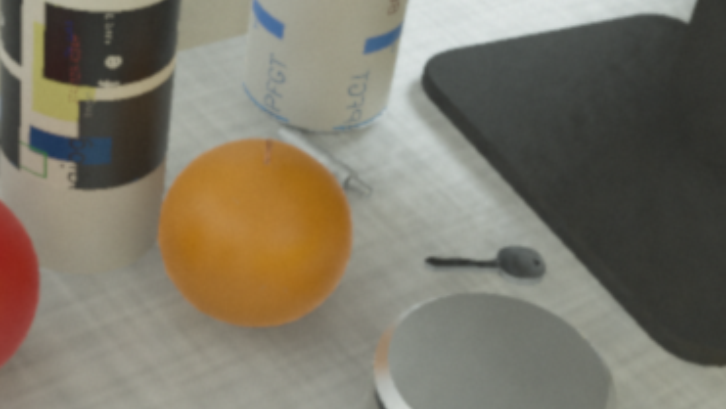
distance from camera to the plug at (337, 165) = 62.0 cm
measured distance the plug at (337, 165) to point (136, 44) = 13.9 cm
the key at (503, 265) observed depth = 59.4 cm
point (719, 141) depth value = 64.8 cm
nearest pick (point (136, 44), point (263, 18)) = point (136, 44)
measured distance point (124, 155) to the key at (503, 265) = 15.9 cm
point (63, 274) distance from viewpoint = 55.9 cm
distance from camera to point (47, 259) = 55.7 cm
